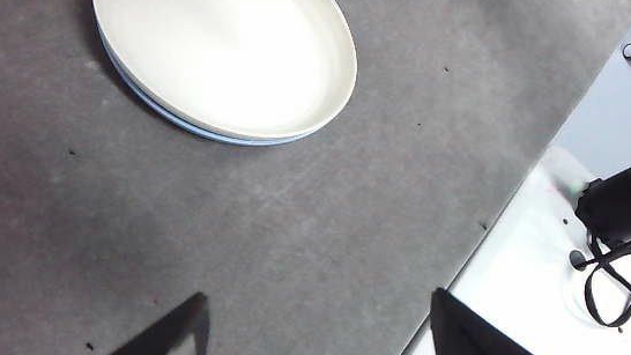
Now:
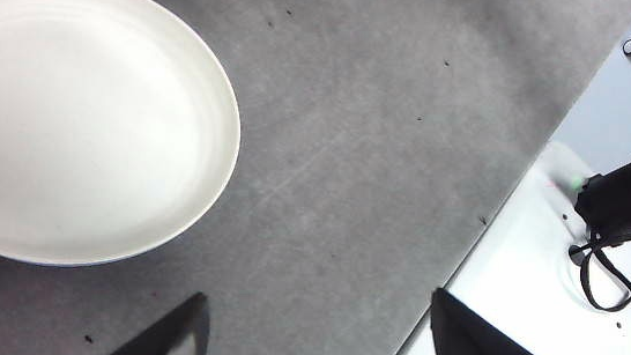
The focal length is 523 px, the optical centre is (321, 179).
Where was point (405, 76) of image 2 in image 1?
[404, 82]
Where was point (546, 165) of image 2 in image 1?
[546, 170]
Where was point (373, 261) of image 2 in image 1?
[374, 267]
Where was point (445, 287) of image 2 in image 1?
[445, 289]
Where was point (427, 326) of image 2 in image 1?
[427, 331]
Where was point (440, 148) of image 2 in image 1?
[441, 153]
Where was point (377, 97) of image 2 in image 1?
[377, 103]
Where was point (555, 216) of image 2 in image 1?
[555, 221]
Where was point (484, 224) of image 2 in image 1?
[485, 230]
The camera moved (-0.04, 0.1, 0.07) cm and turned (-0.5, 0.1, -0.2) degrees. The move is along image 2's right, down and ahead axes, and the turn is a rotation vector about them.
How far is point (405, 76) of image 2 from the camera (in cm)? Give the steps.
In image 1: (404, 82)
Lens distortion: small
Corrected for the turn = (404, 82) rotated by (0.5, -0.1, 0.2) degrees = (404, 78)
Parallax in y = 78 - 76 = 2 px, too small to triangulate
Depth ~ 48.8 cm
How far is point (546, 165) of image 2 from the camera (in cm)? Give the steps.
In image 1: (546, 170)
Lens distortion: small
Corrected for the turn = (546, 170) rotated by (0.5, -0.1, 0.2) degrees = (545, 166)
Parallax in x = 545 - 546 = -1 px, too small to triangulate
Depth ~ 52.3 cm
